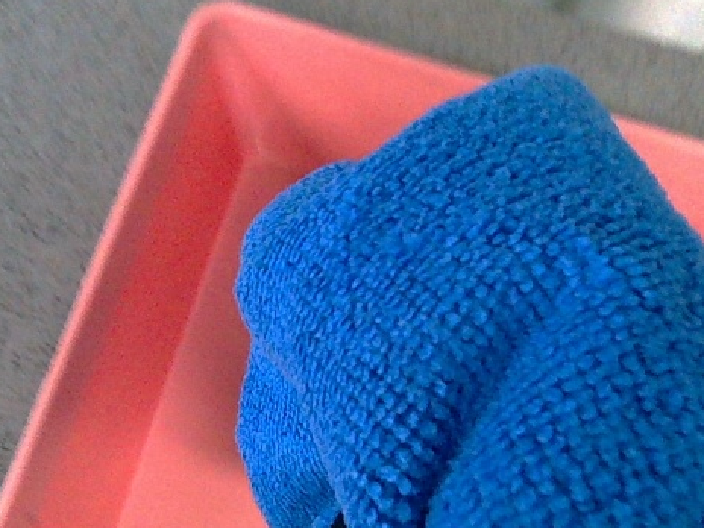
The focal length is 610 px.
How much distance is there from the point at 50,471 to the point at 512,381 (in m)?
0.189

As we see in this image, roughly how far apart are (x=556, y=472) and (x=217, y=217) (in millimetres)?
271

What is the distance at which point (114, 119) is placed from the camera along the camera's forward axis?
34.0 cm

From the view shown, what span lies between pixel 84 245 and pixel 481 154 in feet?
0.941

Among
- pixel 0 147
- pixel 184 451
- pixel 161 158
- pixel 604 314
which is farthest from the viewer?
pixel 0 147

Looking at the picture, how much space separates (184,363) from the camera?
29.6 cm

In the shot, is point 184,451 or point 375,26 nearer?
point 184,451

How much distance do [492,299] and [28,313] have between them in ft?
0.975

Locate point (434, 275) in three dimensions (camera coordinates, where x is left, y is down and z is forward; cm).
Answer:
(-0.9, 0.1, 6.8)

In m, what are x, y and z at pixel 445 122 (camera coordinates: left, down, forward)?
(-0.012, -0.018, 0.078)

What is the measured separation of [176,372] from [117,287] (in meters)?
0.089

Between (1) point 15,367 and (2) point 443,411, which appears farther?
(1) point 15,367

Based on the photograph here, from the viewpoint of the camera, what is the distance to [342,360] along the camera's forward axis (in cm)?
7.0

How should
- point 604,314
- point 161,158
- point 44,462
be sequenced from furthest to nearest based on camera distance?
point 161,158
point 44,462
point 604,314

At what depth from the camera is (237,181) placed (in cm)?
32.6

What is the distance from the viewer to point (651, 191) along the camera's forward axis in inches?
2.91

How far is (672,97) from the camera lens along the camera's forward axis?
367 millimetres

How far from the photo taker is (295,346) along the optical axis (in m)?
0.078

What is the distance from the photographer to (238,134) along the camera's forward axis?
12.23 inches

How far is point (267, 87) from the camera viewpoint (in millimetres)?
281

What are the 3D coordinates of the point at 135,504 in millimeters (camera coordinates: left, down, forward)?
(101, 113, 275)

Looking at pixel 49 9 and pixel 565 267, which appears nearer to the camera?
pixel 565 267

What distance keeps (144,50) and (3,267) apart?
14.5 cm
